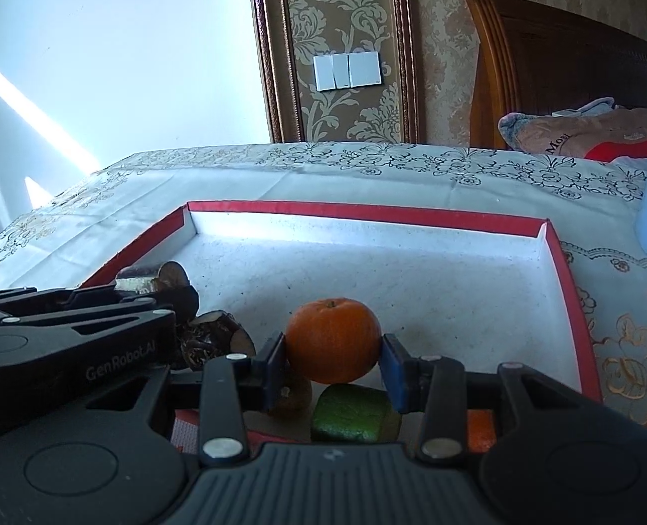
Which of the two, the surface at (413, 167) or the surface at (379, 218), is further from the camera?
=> the surface at (413, 167)
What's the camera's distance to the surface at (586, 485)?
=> roughly 40 mm
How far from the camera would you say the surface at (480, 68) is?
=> roughly 947 mm
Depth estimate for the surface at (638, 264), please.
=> roughly 227 mm
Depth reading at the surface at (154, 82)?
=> roughly 767 mm
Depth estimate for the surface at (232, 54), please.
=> roughly 774 mm
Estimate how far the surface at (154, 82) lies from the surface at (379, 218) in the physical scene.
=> roughly 778 mm
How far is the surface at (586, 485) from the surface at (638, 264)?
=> roughly 290 mm
